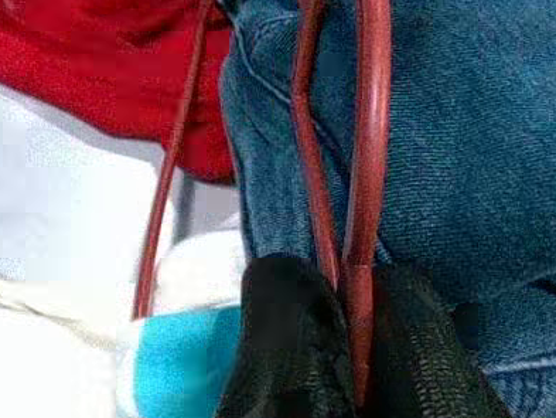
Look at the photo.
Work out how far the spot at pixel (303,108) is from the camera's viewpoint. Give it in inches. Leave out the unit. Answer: 4.7
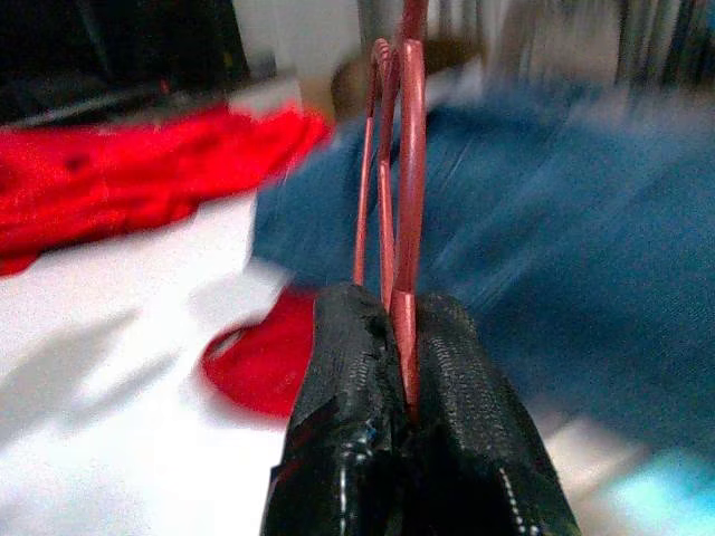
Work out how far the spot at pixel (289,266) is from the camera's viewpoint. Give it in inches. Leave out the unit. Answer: 13.1
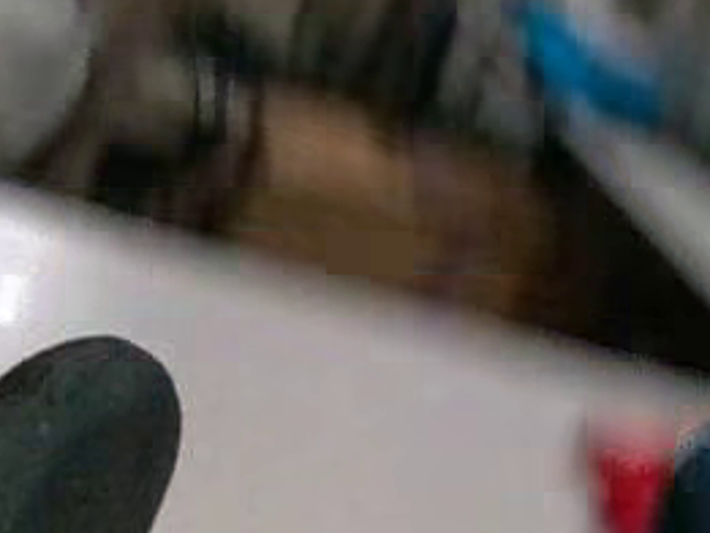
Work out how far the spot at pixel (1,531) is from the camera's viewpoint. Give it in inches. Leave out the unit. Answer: 2.7
